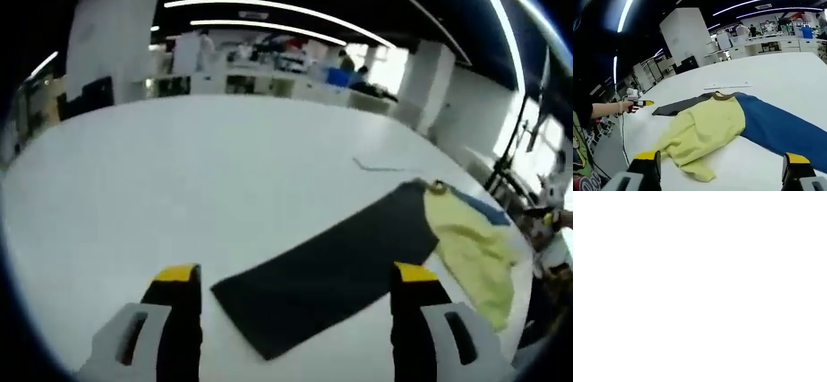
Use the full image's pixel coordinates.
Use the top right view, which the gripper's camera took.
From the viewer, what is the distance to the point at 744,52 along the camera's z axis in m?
2.04

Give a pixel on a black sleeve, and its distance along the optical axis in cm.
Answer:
[677, 106], 59.0 cm

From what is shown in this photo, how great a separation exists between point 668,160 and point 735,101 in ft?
1.01

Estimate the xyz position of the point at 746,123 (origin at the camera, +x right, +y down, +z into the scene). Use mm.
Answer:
(123, 74, 266)

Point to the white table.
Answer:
(796, 73)

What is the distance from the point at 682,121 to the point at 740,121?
9.33 inches

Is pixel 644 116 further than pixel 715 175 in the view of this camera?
Yes

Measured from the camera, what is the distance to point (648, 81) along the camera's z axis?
5.54 m

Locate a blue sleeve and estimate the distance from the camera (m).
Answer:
(791, 133), 0.169 m

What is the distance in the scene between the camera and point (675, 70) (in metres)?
3.31

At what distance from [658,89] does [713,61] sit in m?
2.06

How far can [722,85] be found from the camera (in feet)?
1.92

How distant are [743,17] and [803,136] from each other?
6437 mm

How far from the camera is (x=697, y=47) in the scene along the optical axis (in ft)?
9.43

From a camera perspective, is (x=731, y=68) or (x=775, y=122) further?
(x=731, y=68)

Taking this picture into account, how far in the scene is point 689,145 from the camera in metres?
0.27

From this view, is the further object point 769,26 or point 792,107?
point 769,26

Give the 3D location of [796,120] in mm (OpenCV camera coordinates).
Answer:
(236, 60, 186)

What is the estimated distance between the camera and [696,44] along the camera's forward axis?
285.7 centimetres

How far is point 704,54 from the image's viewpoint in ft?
9.79
